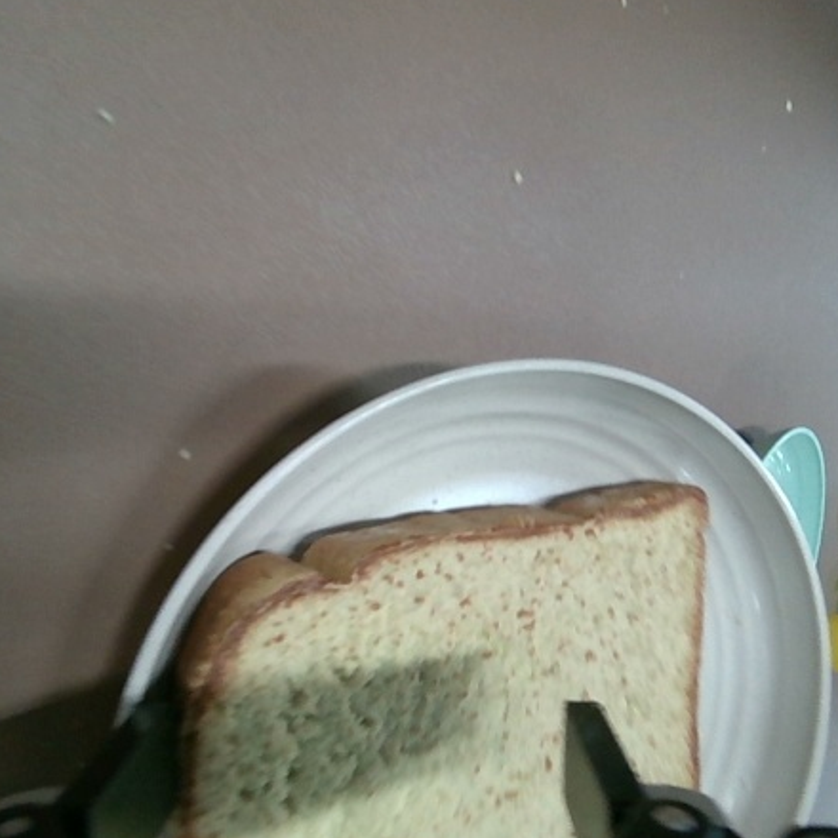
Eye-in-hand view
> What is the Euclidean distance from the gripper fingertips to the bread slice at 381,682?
11 mm.
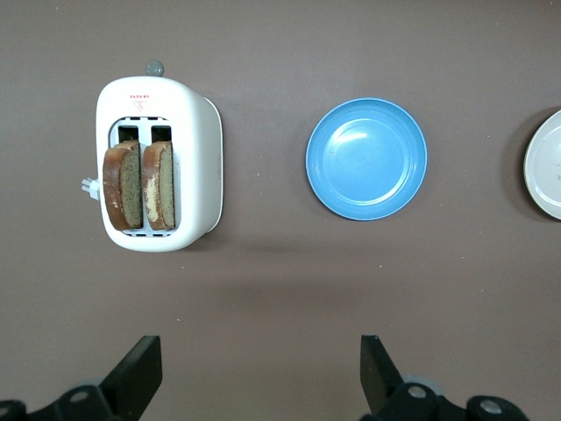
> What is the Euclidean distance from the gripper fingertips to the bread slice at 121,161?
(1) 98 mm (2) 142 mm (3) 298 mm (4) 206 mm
(3) 298 mm
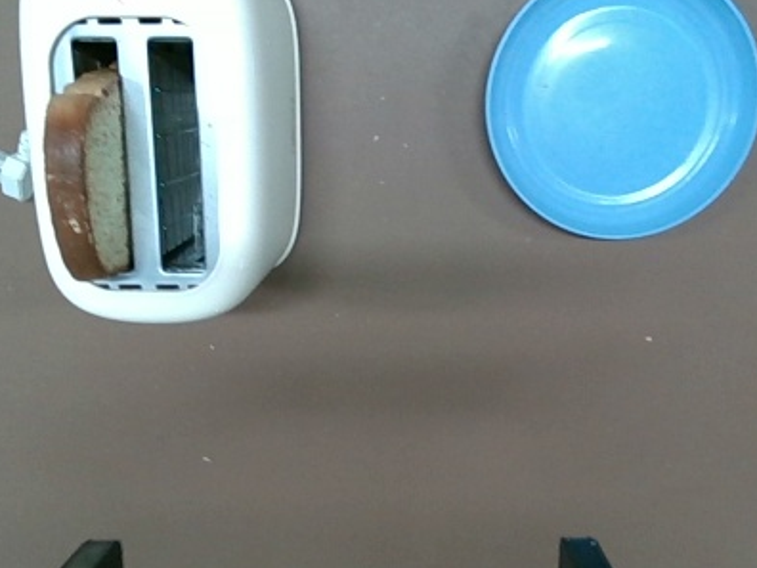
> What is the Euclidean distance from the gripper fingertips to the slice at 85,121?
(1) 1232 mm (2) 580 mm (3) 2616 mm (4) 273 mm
(4) 273 mm
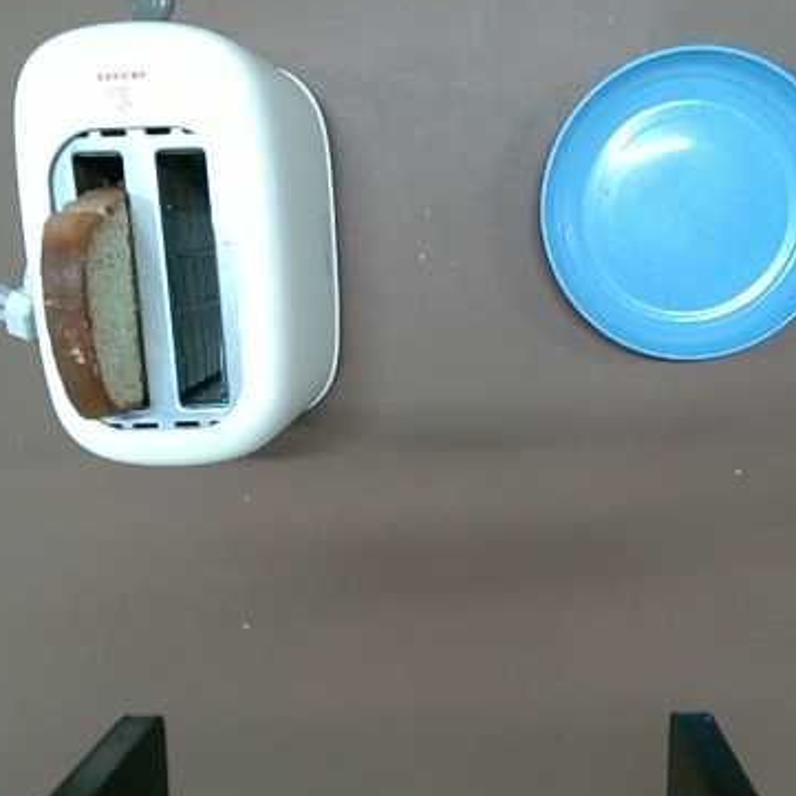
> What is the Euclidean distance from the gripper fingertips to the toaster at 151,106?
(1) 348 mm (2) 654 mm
(1) 348 mm
